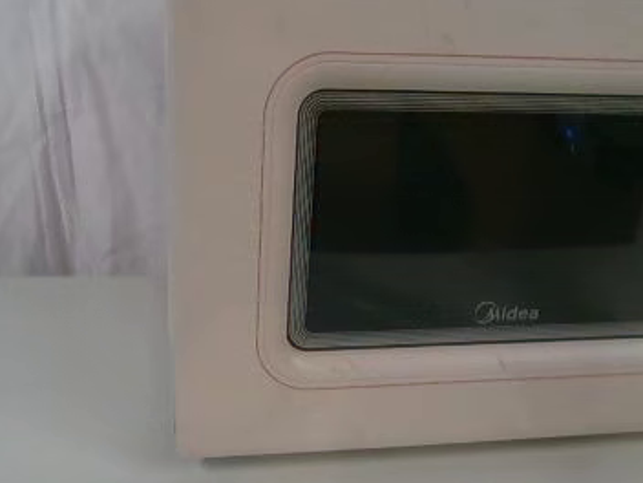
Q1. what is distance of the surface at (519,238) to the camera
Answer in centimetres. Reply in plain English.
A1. The surface at (519,238) appears at a camera distance of 37 centimetres.

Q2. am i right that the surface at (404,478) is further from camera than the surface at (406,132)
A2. Yes.

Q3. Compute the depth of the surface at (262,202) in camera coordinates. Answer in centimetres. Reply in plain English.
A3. The range from the camera to the surface at (262,202) is 32 centimetres.

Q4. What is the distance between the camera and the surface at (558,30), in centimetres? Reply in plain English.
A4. The range from the camera to the surface at (558,30) is 32 centimetres.

